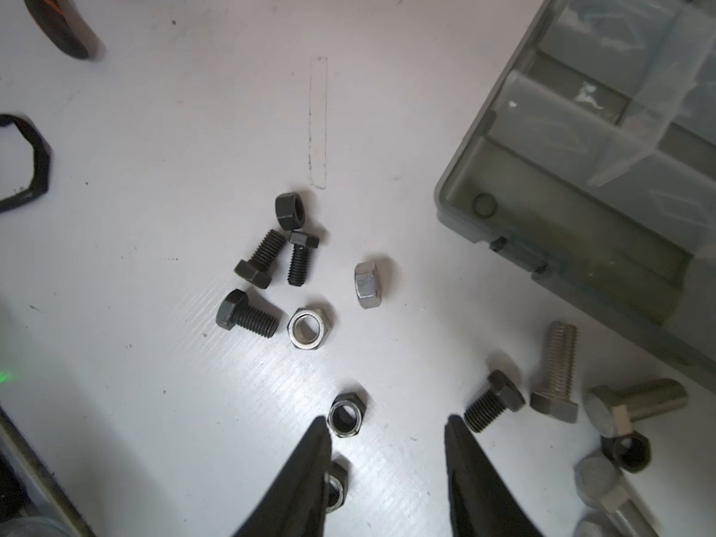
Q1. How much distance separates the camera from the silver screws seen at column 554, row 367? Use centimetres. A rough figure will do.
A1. around 17 centimeters

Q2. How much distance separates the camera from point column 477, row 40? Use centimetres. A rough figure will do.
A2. around 21 centimeters

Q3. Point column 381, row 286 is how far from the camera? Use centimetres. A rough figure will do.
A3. around 20 centimeters

